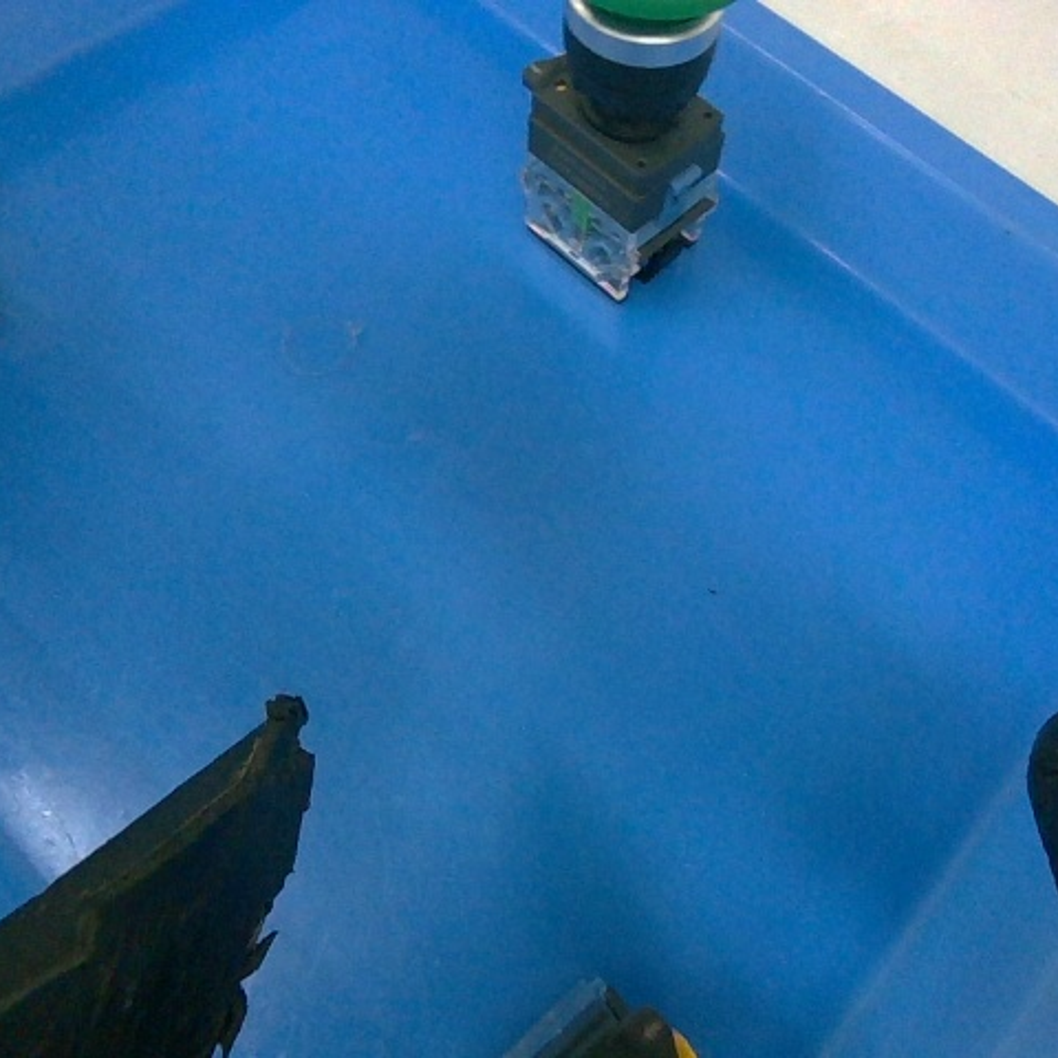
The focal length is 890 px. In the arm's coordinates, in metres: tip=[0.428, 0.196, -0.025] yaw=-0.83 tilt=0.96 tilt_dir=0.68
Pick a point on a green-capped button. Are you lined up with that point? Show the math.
Green-capped button: pixel (624, 133)
Spot straight below the gripper: (615, 834)
Error right in the image ≈ -0.003 m
Error up in the image ≈ 0.123 m
Image right, in the arm's axes = (cos(yaw), sin(yaw)) = (cos(-0.83), sin(-0.83)) = (0.675, -0.738)
Image up, in the arm's axes = (-sin(yaw), cos(yaw)) = (0.738, 0.675)
Move = error right · image right + error up · image up = -0.003 · (0.675, -0.738) + 0.123 · (0.738, 0.675) = (0.089, 0.085) m
Goal = tip + move = (0.428, 0.196) + (0.089, 0.085) = (0.517, 0.281) m
Distance to move = √(0.089² + 0.085²) = 0.123 m
Lined up (within 0.02 m)? 0.123 ≥ 0.02, so no
